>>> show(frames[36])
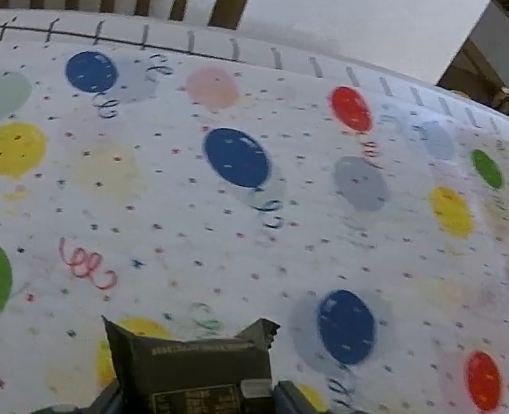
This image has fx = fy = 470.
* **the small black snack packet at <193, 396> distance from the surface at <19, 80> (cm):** 26.5
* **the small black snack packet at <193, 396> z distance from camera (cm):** 13.0
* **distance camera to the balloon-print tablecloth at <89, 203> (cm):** 25.2
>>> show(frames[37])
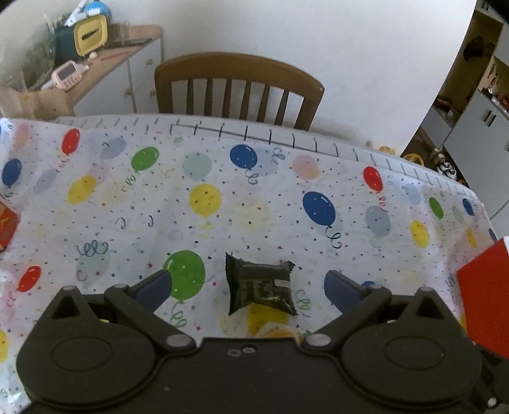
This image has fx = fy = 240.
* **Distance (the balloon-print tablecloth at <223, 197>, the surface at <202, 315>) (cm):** 13.8
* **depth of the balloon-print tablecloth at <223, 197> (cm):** 28.0
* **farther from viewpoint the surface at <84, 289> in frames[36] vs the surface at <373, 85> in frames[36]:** surface at <373, 85> in frames[36]
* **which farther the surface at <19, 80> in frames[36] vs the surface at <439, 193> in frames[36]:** surface at <439, 193> in frames[36]
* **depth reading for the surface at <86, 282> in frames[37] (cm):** 19.3
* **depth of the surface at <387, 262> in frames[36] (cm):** 29.6
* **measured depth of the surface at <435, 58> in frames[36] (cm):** 122.3
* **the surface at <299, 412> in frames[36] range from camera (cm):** 10.9
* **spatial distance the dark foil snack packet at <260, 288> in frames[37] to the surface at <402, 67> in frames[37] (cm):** 110.0
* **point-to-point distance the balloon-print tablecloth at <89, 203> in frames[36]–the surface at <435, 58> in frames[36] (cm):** 122.1
